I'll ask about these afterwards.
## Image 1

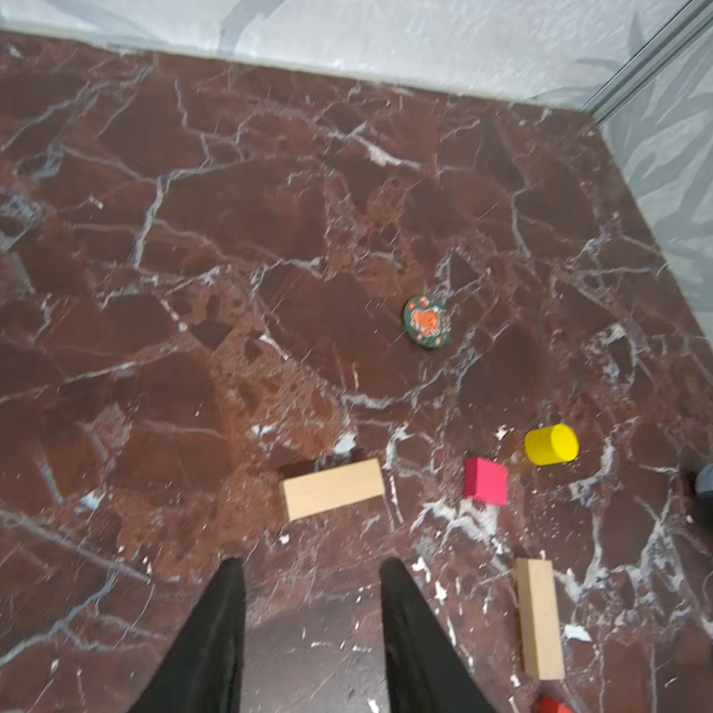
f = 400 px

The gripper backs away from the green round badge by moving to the left.
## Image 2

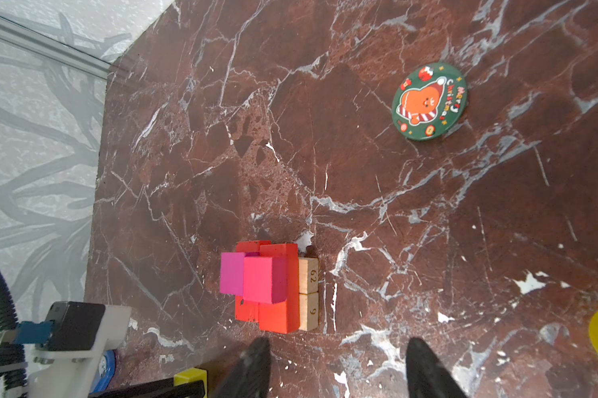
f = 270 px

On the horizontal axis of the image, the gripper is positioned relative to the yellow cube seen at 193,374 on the right.
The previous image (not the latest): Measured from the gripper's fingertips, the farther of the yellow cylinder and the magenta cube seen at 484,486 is the yellow cylinder.
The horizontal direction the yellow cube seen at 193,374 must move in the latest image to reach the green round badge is right.
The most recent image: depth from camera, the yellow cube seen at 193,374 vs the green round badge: farther
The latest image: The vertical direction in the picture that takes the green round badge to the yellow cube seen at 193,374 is down.
